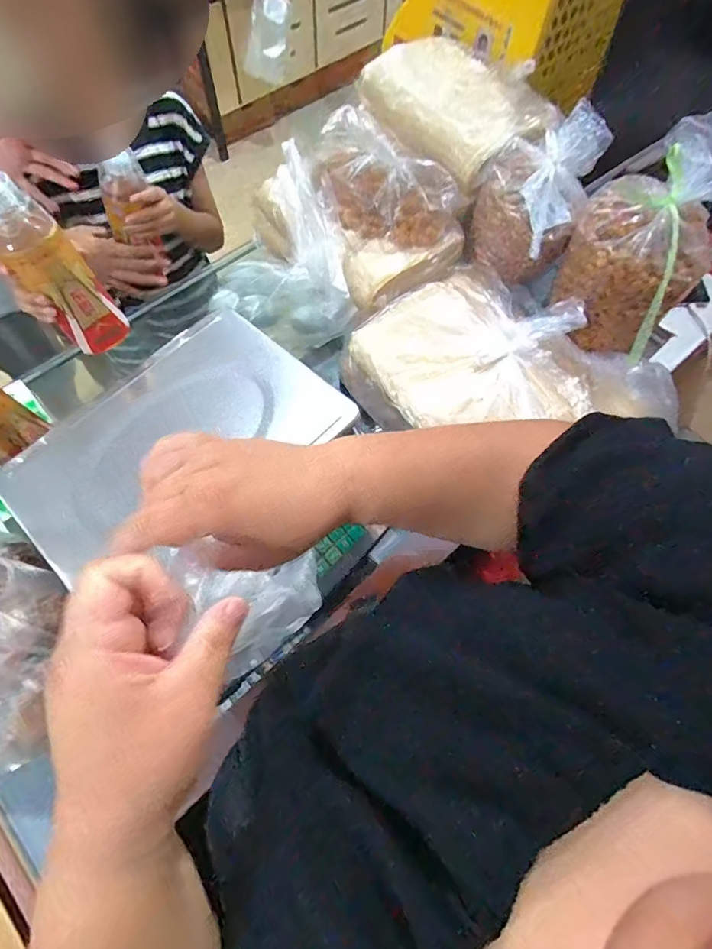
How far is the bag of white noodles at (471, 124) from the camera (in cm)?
70.3
